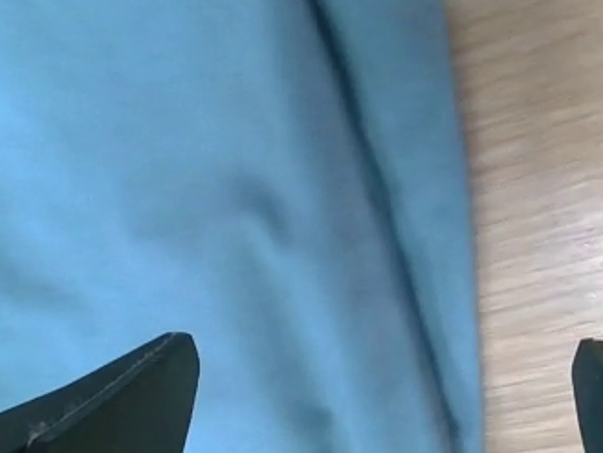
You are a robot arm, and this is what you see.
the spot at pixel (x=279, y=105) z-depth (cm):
19.6
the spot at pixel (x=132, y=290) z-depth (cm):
24.3
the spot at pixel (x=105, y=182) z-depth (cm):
23.1
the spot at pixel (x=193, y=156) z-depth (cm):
21.6
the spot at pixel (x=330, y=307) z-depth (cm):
21.3
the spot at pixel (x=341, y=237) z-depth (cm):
20.6
